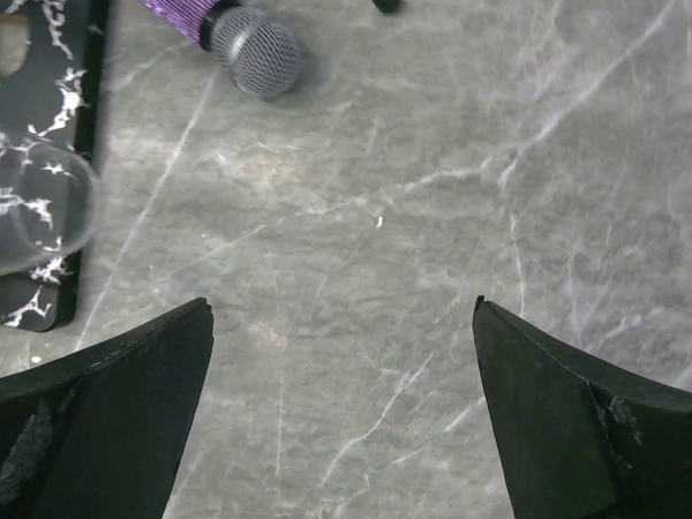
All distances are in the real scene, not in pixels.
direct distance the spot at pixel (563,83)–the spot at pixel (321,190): 18 cm
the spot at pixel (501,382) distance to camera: 12 cm
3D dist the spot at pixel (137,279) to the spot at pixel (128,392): 27 cm
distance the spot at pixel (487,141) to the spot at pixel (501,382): 23 cm
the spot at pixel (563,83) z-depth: 30 cm
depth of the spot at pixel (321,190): 32 cm
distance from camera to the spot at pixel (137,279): 35 cm
